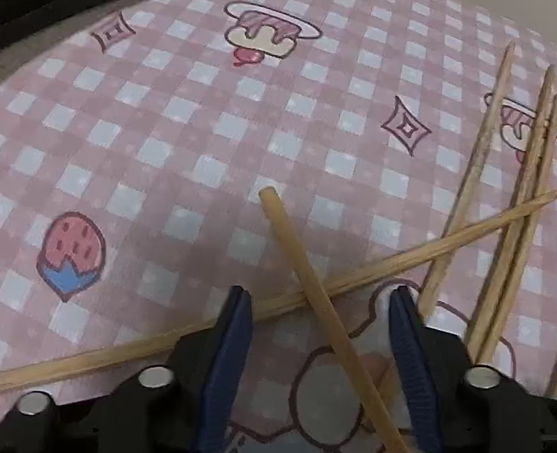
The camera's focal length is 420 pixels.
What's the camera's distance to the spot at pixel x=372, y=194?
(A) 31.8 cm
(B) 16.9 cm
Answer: (B) 16.9 cm
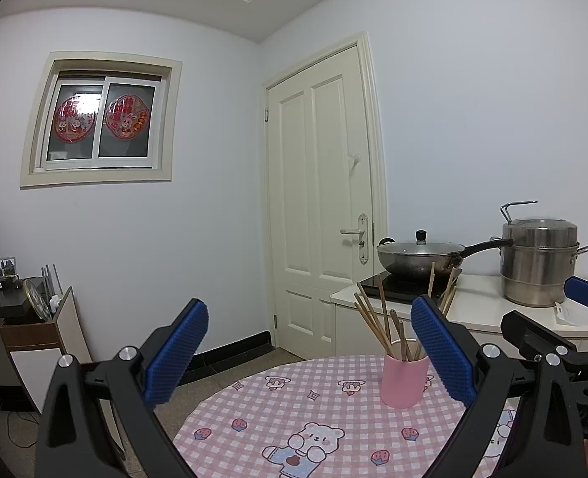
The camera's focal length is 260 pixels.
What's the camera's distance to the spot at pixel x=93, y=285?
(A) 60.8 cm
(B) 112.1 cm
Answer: (B) 112.1 cm
